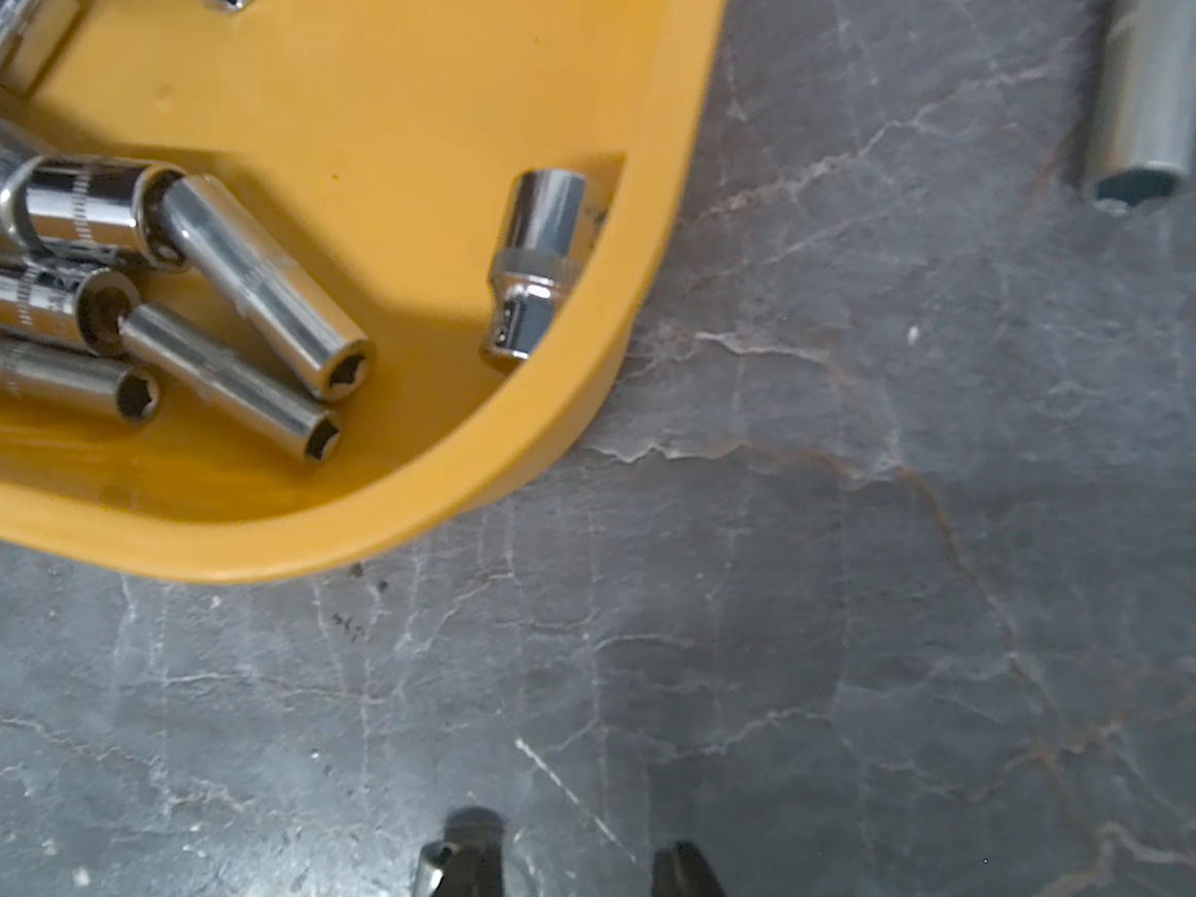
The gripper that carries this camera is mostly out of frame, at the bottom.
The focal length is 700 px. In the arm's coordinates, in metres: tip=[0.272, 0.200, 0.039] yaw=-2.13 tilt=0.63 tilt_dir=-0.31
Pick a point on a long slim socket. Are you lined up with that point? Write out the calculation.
Long slim socket: pixel (1161, 37)
Where the gripper would land, going straight down: (609, 812)
Error right in the picture ≈ 0.092 m
Error up in the picture ≈ 0.121 m
Picture right, in the arm's axes = (cos(yaw), sin(yaw)) = (cos(-2.13), sin(-2.13)) = (-0.531, -0.848)
Picture up, in the arm's axes = (-sin(yaw), cos(yaw)) = (0.848, -0.531)
Move = error right · picture right + error up · picture up = 0.092 · (-0.531, -0.848) + 0.121 · (0.848, -0.531) = (0.054, -0.142) m
Target = tip + move = (0.272, 0.200) + (0.054, -0.142) = (0.326, 0.058) m
Distance to move = √(0.054² + (-0.142)²) = 0.152 m
Lined up (within 0.02 m)? 0.152 ≥ 0.02, so no
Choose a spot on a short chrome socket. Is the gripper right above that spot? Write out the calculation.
Short chrome socket: pixel (537, 253)
Where the gripper would land, going straight down: (609, 812)
Error right in the picture ≈ -0.008 m
Error up in the picture ≈ 0.088 m
Picture right, in the arm's axes = (cos(yaw), sin(yaw)) = (cos(-2.13), sin(-2.13)) = (-0.531, -0.848)
Picture up, in the arm's axes = (-sin(yaw), cos(yaw)) = (0.848, -0.531)
Move = error right · picture right + error up · picture up = -0.008 · (-0.531, -0.848) + 0.088 · (0.848, -0.531) = (0.079, -0.040) m
Target = tip + move = (0.272, 0.200) + (0.079, -0.040) = (0.351, 0.160) m
Distance to move = √(0.079² + (-0.040)²) = 0.089 m
Lined up (within 0.02 m)? 0.089 ≥ 0.02, so no
